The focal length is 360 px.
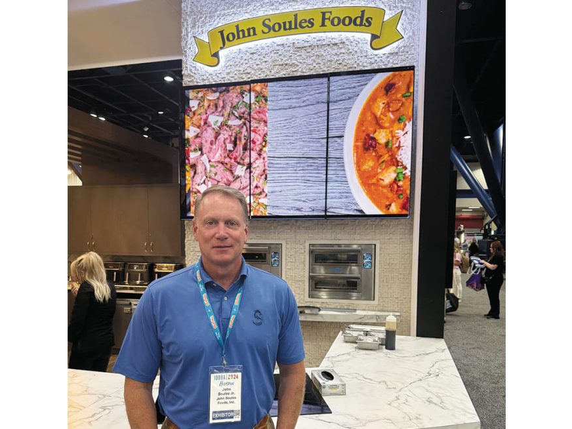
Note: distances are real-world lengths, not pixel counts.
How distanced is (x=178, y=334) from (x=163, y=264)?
5.16 meters

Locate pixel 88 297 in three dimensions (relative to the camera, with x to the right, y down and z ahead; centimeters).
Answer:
(-173, 73, 312)

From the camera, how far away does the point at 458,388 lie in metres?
1.92

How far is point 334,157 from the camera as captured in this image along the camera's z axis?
3.05m

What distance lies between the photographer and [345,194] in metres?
3.04

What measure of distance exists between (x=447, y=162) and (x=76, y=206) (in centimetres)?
593

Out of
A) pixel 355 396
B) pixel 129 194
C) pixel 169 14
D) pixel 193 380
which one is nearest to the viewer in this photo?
pixel 193 380

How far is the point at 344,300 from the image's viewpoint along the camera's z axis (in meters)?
3.15

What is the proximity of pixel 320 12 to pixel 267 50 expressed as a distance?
0.56 metres

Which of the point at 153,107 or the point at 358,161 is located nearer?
the point at 358,161

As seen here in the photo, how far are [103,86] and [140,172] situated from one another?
6.13ft

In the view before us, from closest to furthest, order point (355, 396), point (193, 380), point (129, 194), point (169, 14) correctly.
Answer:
point (193, 380) → point (355, 396) → point (169, 14) → point (129, 194)

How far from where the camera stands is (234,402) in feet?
4.13

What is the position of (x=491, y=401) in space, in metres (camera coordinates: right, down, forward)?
(2.07, 1.89, 3.59)

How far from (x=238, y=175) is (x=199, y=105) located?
77 cm

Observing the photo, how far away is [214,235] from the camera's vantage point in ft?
4.38

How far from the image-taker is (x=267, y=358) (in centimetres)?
134

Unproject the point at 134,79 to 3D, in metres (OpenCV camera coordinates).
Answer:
(-2.18, -1.96, 5.15)

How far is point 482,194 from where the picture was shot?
43.0 feet

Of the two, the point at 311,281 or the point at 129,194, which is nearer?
the point at 311,281

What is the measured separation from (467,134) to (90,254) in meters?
12.6

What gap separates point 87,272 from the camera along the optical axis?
318cm
